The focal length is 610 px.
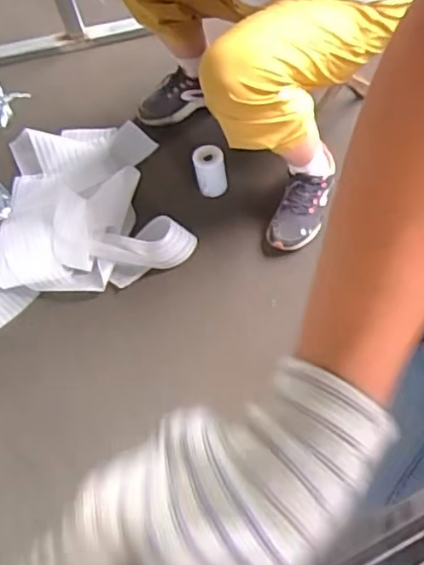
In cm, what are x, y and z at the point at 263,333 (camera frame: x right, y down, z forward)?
(10.7, 10.7, 126.5)

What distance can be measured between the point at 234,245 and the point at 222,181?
0.519ft

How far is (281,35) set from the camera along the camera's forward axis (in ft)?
3.381

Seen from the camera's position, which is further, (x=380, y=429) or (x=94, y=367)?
(x=94, y=367)

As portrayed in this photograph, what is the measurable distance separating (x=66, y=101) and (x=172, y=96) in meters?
0.443

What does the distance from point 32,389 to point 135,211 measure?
0.458m

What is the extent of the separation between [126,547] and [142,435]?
3.249 ft

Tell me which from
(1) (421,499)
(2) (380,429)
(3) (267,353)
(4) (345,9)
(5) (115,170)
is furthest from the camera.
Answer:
(5) (115,170)

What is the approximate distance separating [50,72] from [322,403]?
1778 millimetres

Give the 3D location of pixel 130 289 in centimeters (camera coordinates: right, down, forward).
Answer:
(-17.8, 1.6, 133.7)

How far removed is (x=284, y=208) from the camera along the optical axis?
1319 mm

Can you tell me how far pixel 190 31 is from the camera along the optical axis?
1396mm

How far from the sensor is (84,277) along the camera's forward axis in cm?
134.6

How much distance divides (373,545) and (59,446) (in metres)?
0.989

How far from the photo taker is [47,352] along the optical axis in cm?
127.6

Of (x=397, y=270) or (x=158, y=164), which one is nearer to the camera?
(x=397, y=270)

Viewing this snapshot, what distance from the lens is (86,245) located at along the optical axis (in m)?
1.344

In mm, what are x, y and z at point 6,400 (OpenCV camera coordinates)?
(-406, 235, 1220)

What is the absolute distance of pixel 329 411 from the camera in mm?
202

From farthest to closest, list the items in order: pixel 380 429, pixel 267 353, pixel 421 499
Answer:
pixel 267 353 > pixel 421 499 > pixel 380 429

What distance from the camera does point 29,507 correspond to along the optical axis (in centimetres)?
108.7

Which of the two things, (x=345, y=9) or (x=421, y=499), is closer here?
(x=421, y=499)

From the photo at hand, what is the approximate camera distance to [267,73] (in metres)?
1.023
